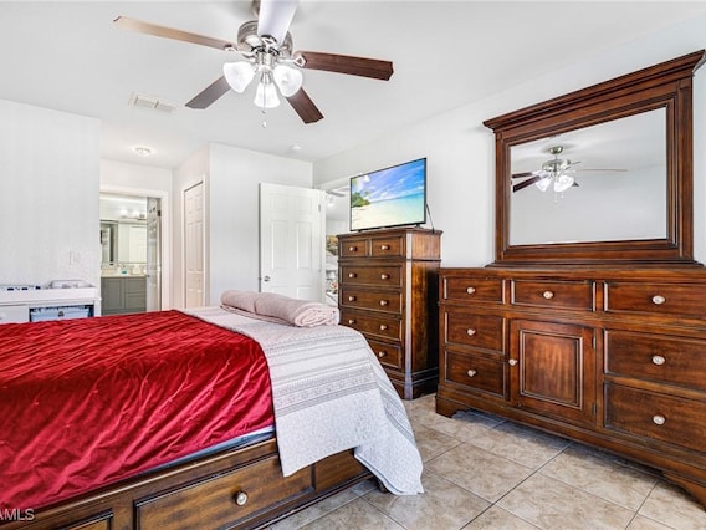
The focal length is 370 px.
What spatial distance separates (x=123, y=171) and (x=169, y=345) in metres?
4.56

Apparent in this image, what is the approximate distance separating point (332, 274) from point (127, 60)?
5.04m

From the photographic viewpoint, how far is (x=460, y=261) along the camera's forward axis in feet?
10.6

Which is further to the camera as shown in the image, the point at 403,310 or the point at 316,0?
the point at 403,310

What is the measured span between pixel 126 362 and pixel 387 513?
126cm

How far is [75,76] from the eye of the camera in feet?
8.79

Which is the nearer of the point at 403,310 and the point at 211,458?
the point at 211,458

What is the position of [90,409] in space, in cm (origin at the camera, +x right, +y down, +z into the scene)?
(-78, 43, 108)

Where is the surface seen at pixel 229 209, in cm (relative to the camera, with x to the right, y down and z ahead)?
(-145, -64, 426)

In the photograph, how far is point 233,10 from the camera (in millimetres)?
1977

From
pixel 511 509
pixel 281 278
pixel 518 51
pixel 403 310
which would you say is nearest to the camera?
pixel 511 509

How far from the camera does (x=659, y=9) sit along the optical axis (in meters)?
2.02

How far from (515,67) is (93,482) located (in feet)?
10.4

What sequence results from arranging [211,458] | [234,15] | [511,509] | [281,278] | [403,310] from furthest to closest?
[281,278], [403,310], [234,15], [511,509], [211,458]

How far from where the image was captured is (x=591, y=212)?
2.46m

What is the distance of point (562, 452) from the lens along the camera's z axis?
7.24ft

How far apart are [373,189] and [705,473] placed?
10.2ft

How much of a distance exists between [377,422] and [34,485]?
118 centimetres

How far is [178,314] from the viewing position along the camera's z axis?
230cm

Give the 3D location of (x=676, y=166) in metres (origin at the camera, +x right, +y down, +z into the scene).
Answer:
(1.84, -0.56, 2.12)

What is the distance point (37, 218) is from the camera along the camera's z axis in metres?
3.24

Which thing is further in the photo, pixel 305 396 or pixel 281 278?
pixel 281 278

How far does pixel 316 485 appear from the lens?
156cm
